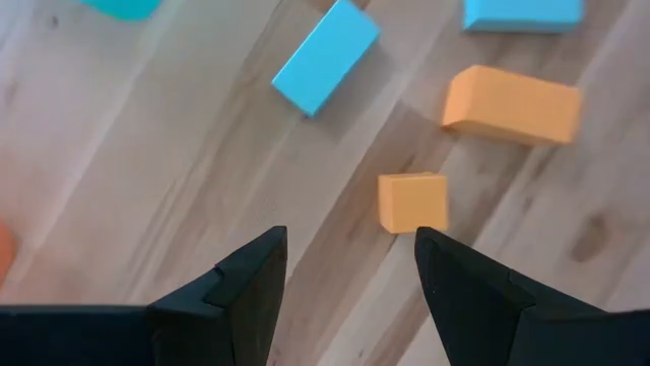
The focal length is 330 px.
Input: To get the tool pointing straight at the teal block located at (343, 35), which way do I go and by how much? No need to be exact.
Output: Approximately 0 inches to the left and 3 inches up.
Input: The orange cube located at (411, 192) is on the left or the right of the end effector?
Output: That's right.
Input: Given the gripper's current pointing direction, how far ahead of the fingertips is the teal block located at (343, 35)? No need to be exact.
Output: Looks like 4 inches.
